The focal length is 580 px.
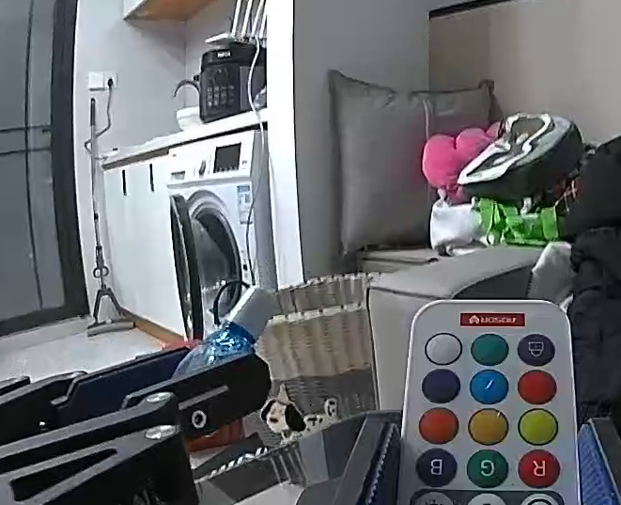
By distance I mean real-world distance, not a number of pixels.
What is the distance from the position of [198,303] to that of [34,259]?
1727mm

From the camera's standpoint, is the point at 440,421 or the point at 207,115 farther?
the point at 207,115

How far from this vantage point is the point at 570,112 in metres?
1.377

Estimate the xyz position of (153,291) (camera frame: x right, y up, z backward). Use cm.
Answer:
(-74.0, -16.8, -262.0)

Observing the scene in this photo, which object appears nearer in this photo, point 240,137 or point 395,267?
point 395,267

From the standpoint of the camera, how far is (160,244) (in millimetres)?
2448

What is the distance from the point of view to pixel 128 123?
3101 millimetres

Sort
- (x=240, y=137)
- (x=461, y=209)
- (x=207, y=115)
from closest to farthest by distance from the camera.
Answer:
(x=461, y=209)
(x=240, y=137)
(x=207, y=115)

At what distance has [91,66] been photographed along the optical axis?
2.955m

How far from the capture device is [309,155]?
1509mm

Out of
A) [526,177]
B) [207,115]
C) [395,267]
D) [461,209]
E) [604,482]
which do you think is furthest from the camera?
[207,115]

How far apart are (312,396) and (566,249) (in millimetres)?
597

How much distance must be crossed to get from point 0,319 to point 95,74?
136.9 cm

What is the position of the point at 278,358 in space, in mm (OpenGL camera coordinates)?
(-71, -217, -1195)

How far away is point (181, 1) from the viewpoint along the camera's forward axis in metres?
2.817

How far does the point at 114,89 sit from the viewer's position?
119.81 inches

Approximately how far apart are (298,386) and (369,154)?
0.624m

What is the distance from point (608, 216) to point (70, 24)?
9.707ft

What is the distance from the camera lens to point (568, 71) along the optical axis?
136.8 cm

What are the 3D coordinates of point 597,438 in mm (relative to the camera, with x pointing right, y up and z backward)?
(54, -36, -96)

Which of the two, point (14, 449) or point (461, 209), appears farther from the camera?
point (461, 209)

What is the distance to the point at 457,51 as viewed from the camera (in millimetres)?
1671

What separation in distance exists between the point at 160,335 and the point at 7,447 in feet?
8.687
